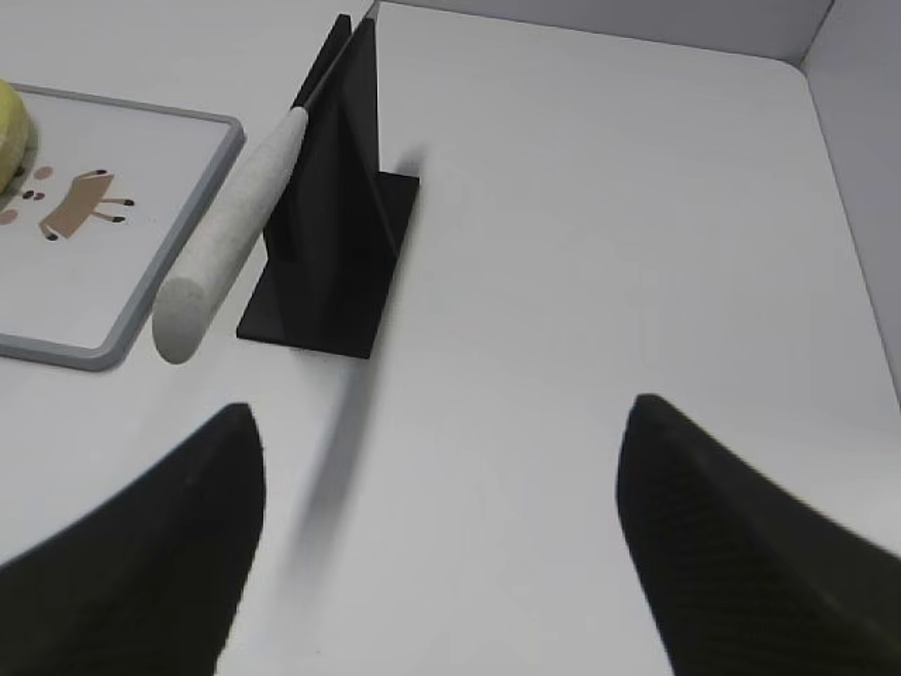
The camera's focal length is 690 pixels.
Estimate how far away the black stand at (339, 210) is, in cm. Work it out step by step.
True size ≈ 17.8 cm
Edges: (305, 346), (376, 70)
Size in the image = sqrt((376 - 305)^2 + (346 - 70)^2) = 285 px
Distance = focal length * true size / size in the image = 690 * 17.8 / 285 = 43.1 cm
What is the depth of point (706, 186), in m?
0.516
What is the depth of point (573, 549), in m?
0.342
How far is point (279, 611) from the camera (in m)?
0.316
